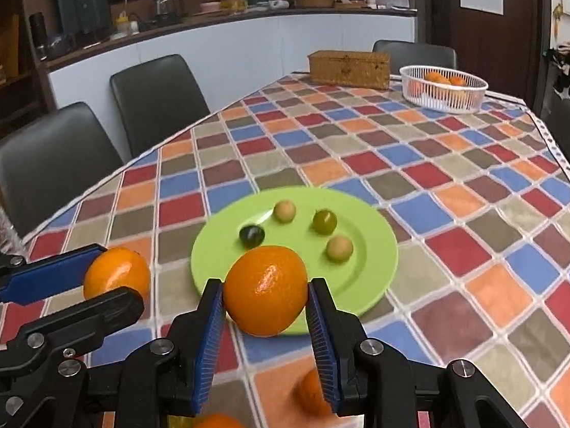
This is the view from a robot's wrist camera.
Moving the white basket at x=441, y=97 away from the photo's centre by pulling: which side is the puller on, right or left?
right

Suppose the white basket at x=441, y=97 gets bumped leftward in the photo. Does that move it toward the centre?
yes

